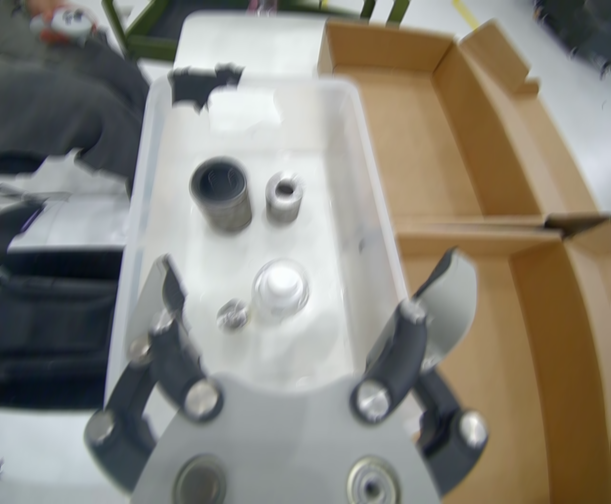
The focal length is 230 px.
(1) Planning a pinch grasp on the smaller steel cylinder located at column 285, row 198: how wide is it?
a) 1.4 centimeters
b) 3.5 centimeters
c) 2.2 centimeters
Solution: b) 3.5 centimeters
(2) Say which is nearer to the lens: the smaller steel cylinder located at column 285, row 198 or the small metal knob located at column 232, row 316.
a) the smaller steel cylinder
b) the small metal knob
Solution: b) the small metal knob
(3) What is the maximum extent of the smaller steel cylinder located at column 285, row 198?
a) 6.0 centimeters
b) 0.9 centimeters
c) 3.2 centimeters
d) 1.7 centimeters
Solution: a) 6.0 centimeters
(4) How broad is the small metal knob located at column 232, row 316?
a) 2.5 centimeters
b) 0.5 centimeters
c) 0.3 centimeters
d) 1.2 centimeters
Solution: a) 2.5 centimeters
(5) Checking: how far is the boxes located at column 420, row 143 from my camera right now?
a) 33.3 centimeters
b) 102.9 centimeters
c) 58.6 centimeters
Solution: a) 33.3 centimeters
